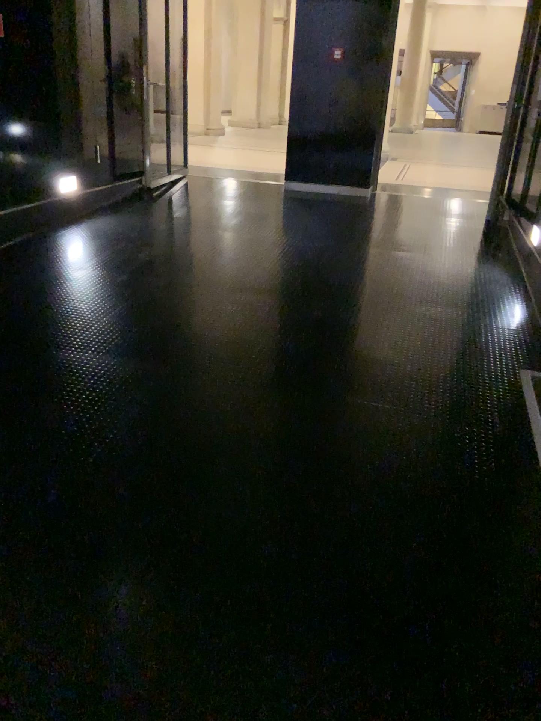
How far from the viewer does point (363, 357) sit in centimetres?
328

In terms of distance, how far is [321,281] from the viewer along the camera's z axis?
428 centimetres

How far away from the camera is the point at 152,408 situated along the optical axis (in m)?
2.72

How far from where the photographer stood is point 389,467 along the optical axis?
2420mm

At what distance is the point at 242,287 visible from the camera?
417 cm

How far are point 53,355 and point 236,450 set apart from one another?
4.16 feet

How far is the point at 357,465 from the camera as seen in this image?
2432mm

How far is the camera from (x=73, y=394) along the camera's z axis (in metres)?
2.82

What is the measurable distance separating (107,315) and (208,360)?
0.88 meters

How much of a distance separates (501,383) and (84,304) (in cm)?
253

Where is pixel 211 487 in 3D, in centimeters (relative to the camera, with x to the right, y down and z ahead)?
(-22, 51, 226)

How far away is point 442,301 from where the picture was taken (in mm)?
4031

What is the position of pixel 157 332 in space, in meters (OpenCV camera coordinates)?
(-0.64, -0.12, 3.46)

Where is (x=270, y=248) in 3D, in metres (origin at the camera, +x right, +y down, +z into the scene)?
(0.01, -0.87, 4.99)

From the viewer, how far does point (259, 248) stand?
500 cm
